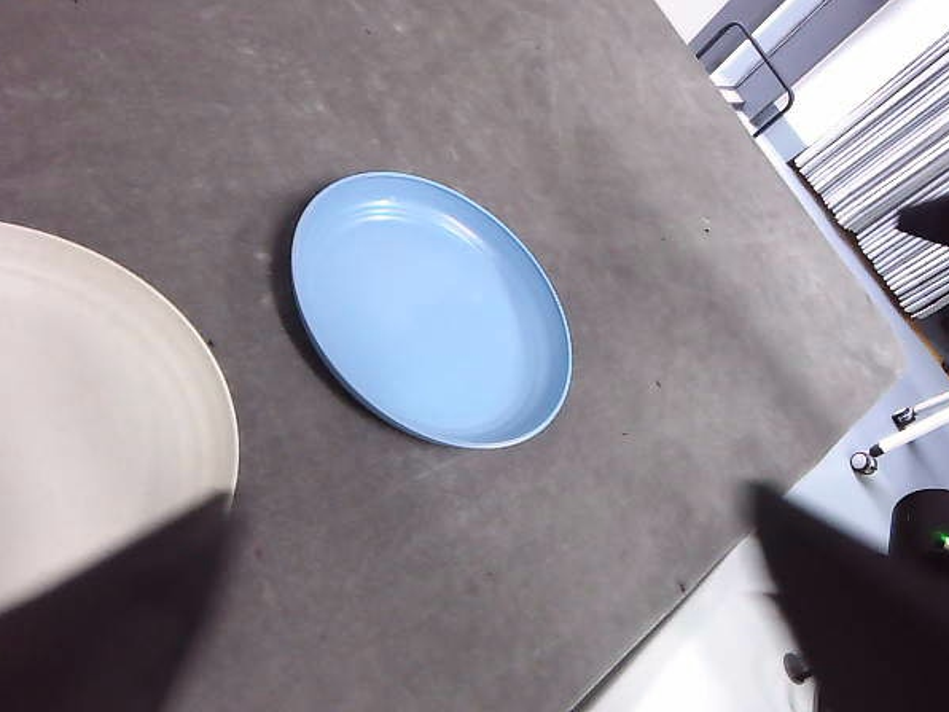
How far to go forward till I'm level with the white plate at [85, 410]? About 18.1 cm.
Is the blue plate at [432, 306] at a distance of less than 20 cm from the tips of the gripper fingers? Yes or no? No
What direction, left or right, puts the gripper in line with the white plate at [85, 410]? Pretty sure it's left.
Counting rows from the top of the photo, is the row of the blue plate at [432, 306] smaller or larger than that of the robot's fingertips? The row number is smaller for the blue plate at [432, 306].
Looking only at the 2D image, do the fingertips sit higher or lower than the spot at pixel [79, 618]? In the 2D image, the fingertips appear higher than the spot at pixel [79, 618].
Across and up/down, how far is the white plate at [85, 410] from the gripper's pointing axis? Go 18.0 cm left and 7.3 cm down.
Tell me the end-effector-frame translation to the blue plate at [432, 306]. You'd move 4.1 cm left, 7.7 cm down and 33.6 cm forward.
